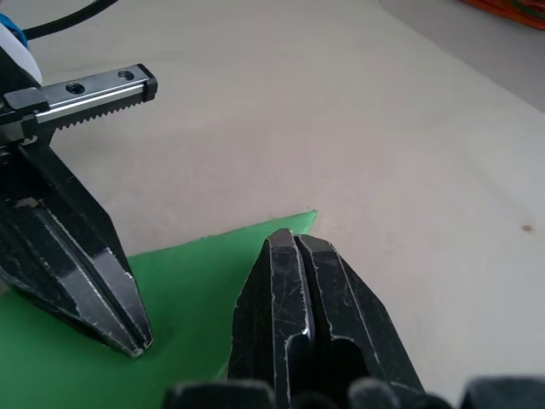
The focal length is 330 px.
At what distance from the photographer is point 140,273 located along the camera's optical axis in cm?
11.2

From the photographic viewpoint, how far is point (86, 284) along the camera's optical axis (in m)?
0.09

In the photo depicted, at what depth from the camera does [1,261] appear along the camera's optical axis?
0.09 metres

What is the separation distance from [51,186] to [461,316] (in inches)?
5.32

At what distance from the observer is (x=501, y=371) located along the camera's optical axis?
0.311 ft

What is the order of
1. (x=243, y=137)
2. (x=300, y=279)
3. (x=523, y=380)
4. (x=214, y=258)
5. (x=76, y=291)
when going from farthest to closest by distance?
(x=243, y=137), (x=214, y=258), (x=76, y=291), (x=300, y=279), (x=523, y=380)

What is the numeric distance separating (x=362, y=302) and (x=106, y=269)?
0.07m

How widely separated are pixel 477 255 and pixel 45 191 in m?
0.15

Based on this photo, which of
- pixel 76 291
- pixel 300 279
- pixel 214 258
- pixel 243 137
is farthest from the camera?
pixel 243 137

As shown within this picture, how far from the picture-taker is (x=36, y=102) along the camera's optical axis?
0.10 meters

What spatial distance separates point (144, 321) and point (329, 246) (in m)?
0.06

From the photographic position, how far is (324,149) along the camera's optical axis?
153mm

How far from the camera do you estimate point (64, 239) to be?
97 millimetres

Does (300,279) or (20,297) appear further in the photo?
(20,297)

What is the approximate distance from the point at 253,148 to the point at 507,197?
0.11 m

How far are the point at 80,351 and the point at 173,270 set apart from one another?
0.03 metres

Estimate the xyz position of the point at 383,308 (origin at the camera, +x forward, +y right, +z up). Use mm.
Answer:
(66, 22, -21)

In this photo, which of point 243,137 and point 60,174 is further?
point 243,137

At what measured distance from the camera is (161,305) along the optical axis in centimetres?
10.5

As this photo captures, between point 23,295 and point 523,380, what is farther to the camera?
point 23,295

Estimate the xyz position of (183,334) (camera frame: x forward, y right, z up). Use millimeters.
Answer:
(99, -27, -39)

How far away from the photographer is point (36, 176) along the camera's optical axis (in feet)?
0.34

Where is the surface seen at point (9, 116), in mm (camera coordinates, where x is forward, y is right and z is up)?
(95, -76, 25)
